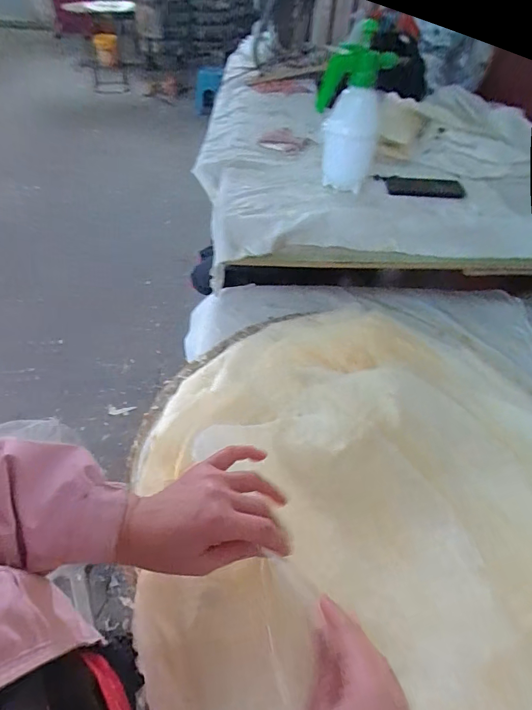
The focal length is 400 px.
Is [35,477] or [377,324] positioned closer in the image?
[35,477]

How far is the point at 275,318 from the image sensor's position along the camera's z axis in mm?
849

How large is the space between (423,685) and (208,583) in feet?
0.779

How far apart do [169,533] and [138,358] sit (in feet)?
4.991

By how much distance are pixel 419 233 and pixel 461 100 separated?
2.467ft

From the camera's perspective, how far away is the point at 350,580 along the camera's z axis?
45.7 cm

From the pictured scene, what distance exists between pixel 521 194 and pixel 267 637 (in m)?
1.008

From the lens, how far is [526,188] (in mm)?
922

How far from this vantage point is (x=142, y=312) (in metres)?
1.925

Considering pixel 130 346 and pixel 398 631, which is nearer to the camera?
pixel 398 631

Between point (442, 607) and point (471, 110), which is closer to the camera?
point (442, 607)

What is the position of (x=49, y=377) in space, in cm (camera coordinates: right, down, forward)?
(-90.2, 9.4, 165.1)

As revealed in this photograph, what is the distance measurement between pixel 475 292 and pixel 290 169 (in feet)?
1.743

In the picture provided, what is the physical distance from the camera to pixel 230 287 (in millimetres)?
940

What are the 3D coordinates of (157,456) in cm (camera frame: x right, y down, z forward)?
(-16.7, 15.7, 61.2)

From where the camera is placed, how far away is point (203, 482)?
1.077ft

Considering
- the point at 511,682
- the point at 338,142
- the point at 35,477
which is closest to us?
the point at 35,477

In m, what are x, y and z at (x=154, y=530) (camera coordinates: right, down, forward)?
(-0.087, 0.137, 0.310)

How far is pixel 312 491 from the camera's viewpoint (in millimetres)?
524

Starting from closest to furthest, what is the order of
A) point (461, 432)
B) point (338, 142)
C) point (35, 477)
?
1. point (35, 477)
2. point (461, 432)
3. point (338, 142)

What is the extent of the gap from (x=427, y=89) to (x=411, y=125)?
519 millimetres

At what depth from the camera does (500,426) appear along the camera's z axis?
598 mm

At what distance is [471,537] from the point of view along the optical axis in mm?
480
